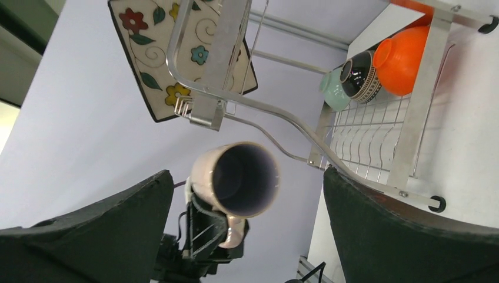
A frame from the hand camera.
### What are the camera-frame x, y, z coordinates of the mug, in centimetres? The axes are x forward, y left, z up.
35.8, 2.2, -4.2

